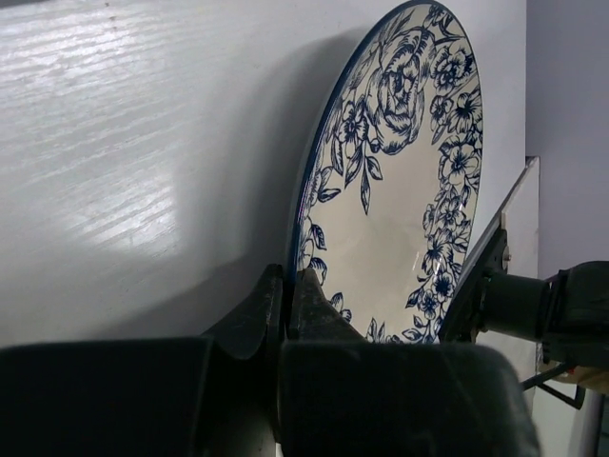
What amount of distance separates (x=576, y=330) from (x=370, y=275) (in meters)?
0.219

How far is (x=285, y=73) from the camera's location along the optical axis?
0.156 metres

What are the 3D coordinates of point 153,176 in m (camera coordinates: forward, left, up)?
(0.119, 0.049, 0.018)

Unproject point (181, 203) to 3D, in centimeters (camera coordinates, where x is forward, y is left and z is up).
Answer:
(12.8, 4.3, 1.1)

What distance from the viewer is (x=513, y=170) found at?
469 mm

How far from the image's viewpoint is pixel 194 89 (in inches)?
4.97

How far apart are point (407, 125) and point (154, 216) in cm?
15.2

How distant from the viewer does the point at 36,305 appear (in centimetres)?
9.9

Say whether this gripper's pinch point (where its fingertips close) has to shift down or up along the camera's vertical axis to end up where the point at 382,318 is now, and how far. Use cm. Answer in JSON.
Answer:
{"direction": "down", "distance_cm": 3.5}

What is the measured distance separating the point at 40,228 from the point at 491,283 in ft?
1.251

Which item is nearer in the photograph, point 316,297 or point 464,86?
point 316,297

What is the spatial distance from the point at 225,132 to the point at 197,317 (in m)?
0.069

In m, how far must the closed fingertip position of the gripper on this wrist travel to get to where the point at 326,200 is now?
0.040

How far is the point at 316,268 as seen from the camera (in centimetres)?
17.2

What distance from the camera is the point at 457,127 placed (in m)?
0.244

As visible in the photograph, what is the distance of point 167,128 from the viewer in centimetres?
12.1

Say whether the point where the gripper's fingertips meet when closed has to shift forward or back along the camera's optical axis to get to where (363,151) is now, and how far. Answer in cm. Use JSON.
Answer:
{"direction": "forward", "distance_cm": 3.9}

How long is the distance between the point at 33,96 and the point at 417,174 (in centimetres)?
19.9

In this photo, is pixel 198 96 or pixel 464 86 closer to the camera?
pixel 198 96

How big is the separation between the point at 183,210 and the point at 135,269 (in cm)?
2.5

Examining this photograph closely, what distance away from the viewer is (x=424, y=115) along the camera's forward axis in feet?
0.724

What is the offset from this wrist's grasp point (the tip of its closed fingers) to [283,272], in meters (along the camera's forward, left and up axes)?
(-0.014, 0.003, 0.002)

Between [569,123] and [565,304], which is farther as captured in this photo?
[569,123]

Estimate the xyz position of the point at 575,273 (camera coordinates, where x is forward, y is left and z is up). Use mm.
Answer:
(330, -241, -36)

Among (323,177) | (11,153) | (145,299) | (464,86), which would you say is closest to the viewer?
(11,153)

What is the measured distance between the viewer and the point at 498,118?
0.396 m

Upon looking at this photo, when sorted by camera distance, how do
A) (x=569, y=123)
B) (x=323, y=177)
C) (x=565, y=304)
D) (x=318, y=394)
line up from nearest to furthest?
(x=318, y=394) → (x=323, y=177) → (x=565, y=304) → (x=569, y=123)
